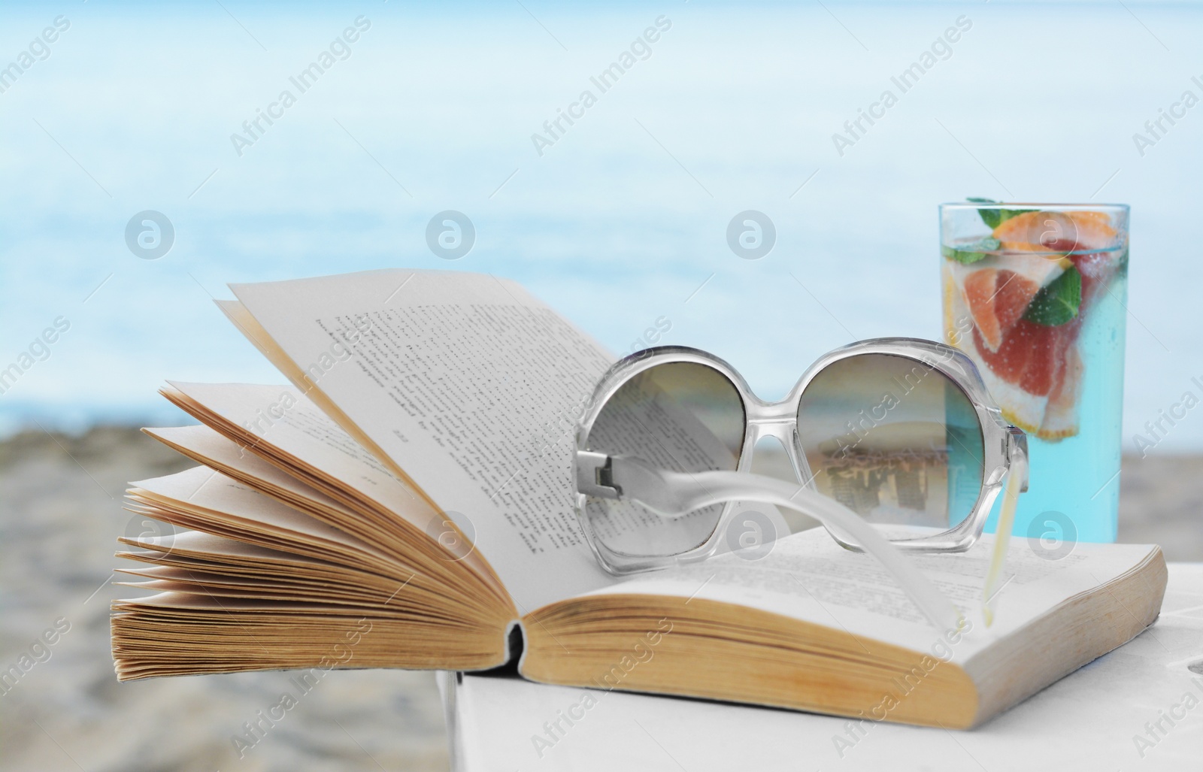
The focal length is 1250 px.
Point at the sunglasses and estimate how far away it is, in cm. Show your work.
Pixel: (829, 439)
Edges: (577, 457), (1024, 457)
Size in pixels = 1024 - 577 = 447 px
True size: about 14.7 cm
Depth = focal length * true size / size in pixels = 1250 * 14.7 / 447 = 41.1 cm
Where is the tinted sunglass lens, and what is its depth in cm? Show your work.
Pixel: (667, 441)
Edges: (631, 555), (695, 364)
Size in pixels = sqrt((695 - 631)^2 + (555 - 364)^2) = 201 px
True size: about 6.7 cm
Depth = focal length * true size / size in pixels = 1250 * 6.7 / 201 = 41.7 cm
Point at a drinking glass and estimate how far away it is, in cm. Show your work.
Pixel: (1046, 346)
Edges: (1019, 204), (1084, 539)
Size in pixels = sqrt((1084 - 1019)^2 + (539 - 204)^2) = 341 px
True size: about 11.6 cm
Depth = focal length * true size / size in pixels = 1250 * 11.6 / 341 = 42.5 cm
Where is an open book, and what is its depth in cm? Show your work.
Pixel: (502, 545)
Edges: (148, 429), (1116, 646)
Size in pixels = sqrt((1116 - 148)^2 + (646 - 429)^2) = 992 px
True size: about 28.9 cm
Depth = focal length * true size / size in pixels = 1250 * 28.9 / 992 = 36.4 cm
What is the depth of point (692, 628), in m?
0.337
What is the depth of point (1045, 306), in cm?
41.9
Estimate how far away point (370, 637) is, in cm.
36.0
